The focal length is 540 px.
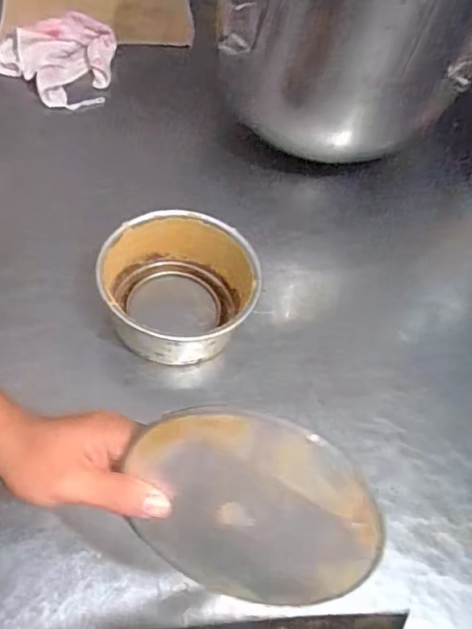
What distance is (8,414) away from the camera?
0.299m

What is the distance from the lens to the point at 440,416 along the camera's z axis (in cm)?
58.1

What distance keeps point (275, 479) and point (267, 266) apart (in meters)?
0.416

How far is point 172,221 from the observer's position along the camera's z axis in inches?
23.63

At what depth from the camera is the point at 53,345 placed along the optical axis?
56.7 centimetres

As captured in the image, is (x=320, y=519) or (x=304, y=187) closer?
(x=320, y=519)

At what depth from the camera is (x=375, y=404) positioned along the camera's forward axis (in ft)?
1.903

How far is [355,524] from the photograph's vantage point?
264 mm

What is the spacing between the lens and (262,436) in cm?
25.5

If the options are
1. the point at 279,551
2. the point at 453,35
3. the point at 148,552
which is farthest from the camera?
the point at 453,35

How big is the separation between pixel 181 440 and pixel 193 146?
1.927 feet

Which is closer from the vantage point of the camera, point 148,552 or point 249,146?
point 148,552

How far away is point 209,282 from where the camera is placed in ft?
2.072

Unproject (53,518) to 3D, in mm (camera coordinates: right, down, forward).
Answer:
(-164, 183, 447)

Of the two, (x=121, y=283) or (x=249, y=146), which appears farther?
(x=249, y=146)

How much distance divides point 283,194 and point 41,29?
0.418 metres

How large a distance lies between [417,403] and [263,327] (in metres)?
0.172

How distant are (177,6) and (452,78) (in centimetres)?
52.1

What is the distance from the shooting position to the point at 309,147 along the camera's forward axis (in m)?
0.723

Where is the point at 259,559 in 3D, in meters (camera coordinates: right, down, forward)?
(0.011, 0.135, 0.292)

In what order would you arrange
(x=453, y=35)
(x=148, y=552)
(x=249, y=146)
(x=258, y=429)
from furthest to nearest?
1. (x=249, y=146)
2. (x=453, y=35)
3. (x=148, y=552)
4. (x=258, y=429)

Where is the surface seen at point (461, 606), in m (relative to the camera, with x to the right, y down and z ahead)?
(0.187, 0.251, 0.482)

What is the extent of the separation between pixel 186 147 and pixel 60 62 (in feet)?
0.745
